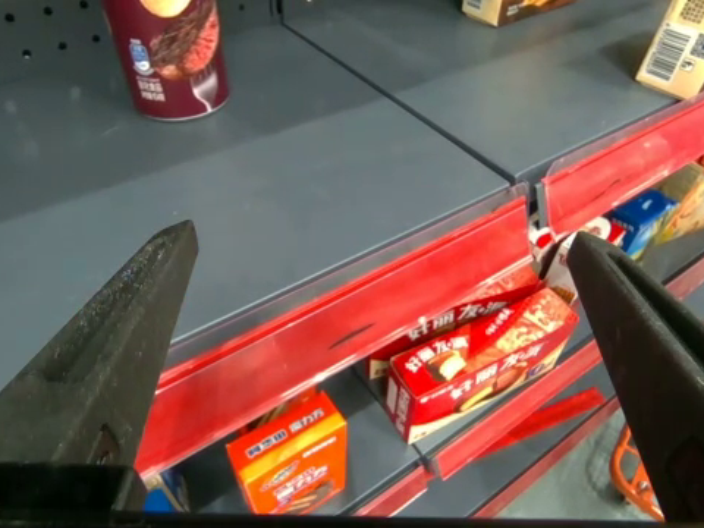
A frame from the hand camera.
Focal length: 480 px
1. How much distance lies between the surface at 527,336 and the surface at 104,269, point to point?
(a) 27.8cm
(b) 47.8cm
(b)
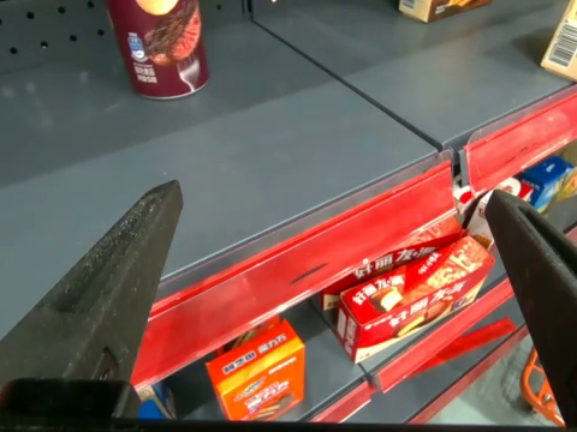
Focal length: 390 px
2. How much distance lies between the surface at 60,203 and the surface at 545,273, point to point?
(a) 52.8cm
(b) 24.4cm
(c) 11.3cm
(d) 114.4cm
(b)
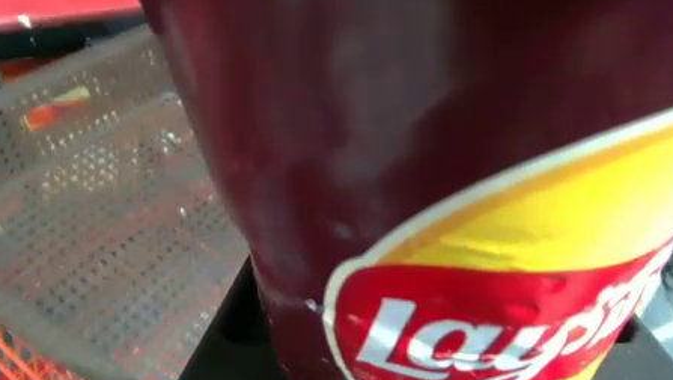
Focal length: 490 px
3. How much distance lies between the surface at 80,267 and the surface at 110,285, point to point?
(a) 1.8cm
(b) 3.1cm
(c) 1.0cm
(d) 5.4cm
(b)
